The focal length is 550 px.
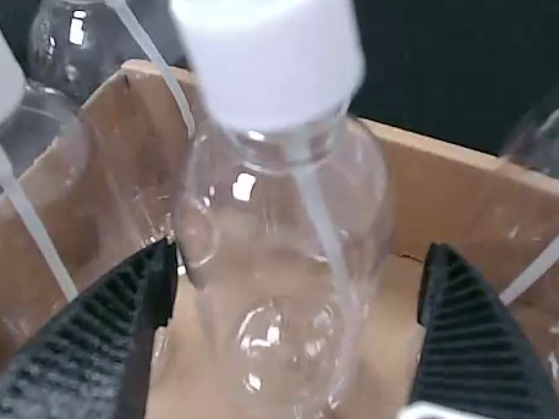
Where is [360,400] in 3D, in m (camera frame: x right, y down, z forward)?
(0.022, 0.053, 0.162)

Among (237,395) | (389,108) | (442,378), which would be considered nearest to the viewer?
(442,378)

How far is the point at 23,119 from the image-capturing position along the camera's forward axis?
0.298 ft

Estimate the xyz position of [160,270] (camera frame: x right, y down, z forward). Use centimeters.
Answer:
(-2.5, 1.3, 11.6)

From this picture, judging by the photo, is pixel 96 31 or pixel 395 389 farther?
pixel 395 389

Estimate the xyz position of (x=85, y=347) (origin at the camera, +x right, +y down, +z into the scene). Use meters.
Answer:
(-0.033, 0.024, 0.095)

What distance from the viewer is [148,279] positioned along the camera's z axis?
0.368ft

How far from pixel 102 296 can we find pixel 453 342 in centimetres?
6.4

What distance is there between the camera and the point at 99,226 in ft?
0.379

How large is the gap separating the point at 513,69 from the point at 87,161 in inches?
7.68

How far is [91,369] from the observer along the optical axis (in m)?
0.091

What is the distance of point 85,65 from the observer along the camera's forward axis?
0.115 m

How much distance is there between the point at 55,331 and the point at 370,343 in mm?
101

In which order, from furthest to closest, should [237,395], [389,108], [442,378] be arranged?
[389,108]
[237,395]
[442,378]

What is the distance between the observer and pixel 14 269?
0.106 metres

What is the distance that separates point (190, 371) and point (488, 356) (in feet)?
0.314

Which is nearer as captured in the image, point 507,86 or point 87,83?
point 87,83

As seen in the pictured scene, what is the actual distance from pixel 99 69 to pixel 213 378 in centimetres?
9.5

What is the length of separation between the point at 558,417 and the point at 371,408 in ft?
0.269

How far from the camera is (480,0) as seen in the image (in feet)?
0.853

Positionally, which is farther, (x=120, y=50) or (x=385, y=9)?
(x=385, y=9)

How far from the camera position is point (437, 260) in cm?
11.9

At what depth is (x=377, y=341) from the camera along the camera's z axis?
0.563ft
